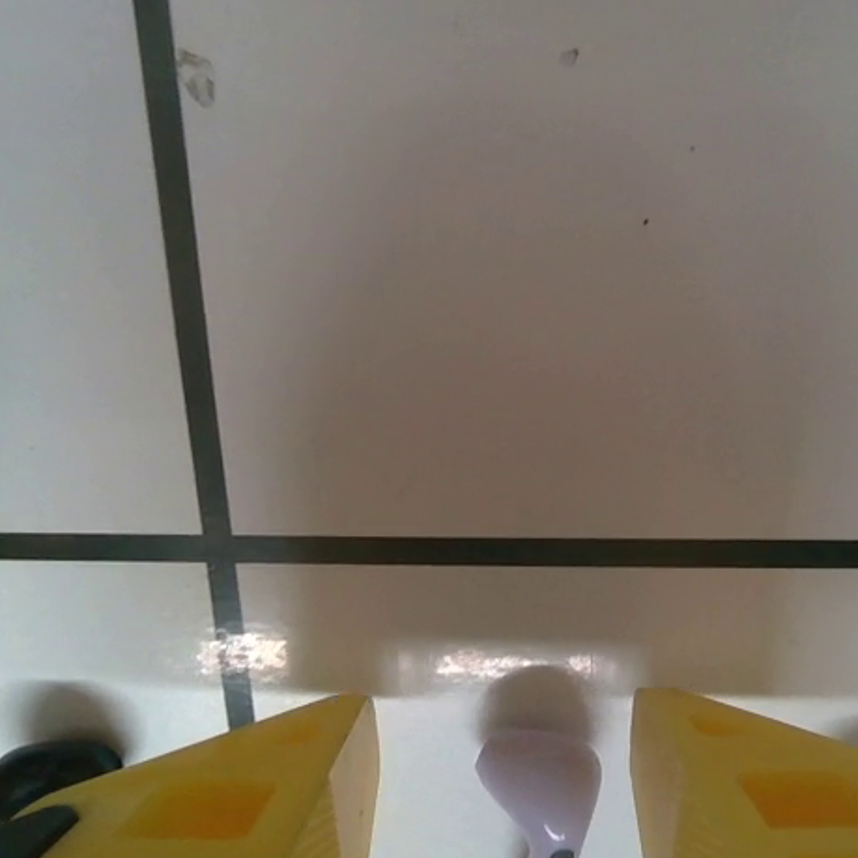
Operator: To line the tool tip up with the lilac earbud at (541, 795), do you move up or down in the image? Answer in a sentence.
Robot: To line up on the lilac earbud at (541, 795), the camera view shows the gripper should go down.
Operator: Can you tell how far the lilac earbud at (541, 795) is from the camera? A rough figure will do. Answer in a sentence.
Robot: Judging by eye, the lilac earbud at (541, 795) is 10 cm from the camera.
